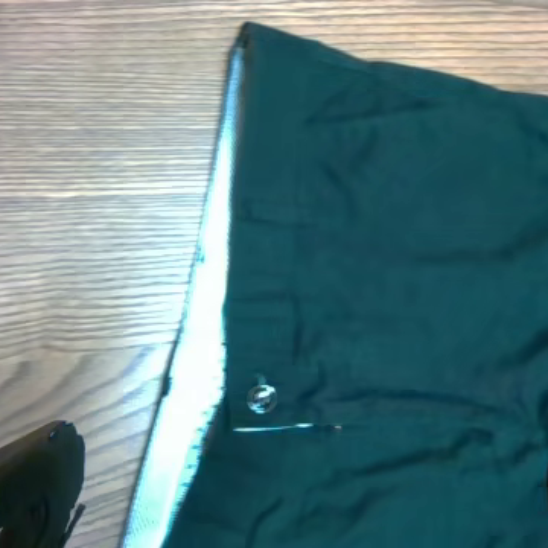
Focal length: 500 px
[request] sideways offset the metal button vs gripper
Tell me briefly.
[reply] Maybe 3 cm to the left.
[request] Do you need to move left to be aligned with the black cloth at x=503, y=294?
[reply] No
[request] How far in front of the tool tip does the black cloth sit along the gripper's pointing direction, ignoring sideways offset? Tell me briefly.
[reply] 23 cm from the fingertips.
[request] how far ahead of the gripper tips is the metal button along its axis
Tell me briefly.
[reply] Looks like 15 cm.
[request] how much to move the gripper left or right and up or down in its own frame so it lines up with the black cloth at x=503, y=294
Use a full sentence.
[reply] The gripper should go 13 cm to the right and 9 cm down.
